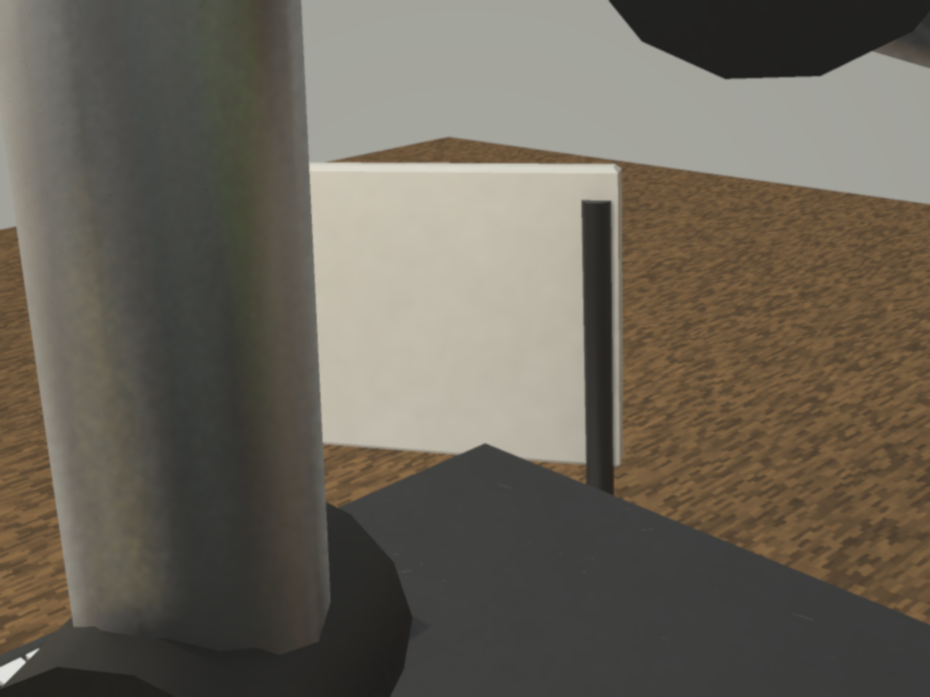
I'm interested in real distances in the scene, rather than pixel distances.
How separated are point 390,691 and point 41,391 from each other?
0.473ft

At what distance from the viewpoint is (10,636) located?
191.3cm

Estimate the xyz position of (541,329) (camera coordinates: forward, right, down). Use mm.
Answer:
(1126, 74, -18)

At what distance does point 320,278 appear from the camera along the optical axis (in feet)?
3.856

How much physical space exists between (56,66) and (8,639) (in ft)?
6.171

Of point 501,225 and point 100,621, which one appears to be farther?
point 501,225

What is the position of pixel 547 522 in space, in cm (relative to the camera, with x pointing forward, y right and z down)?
(73.7, 5.3, 11.1)

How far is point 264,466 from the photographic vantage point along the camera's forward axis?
0.887 feet

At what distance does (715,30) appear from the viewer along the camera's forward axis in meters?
0.246

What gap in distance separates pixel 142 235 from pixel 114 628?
0.328 feet

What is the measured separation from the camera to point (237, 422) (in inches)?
10.35

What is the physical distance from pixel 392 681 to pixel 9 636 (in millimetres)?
1768

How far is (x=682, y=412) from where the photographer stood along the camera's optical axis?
8.606 ft

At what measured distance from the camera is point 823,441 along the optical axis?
2443mm

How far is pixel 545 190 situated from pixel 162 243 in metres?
0.855

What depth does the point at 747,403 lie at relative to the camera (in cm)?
265.5

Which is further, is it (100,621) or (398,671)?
(398,671)

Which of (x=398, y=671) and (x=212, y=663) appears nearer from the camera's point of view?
(x=212, y=663)

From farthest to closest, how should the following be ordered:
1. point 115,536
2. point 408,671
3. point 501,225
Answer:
point 501,225 > point 408,671 > point 115,536

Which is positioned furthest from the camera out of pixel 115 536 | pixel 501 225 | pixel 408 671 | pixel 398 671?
pixel 501 225

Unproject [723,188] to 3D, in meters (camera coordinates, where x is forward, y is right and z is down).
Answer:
(4.711, 1.050, -0.652)

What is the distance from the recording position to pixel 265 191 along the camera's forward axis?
252 millimetres

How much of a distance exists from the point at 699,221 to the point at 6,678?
386.2 centimetres
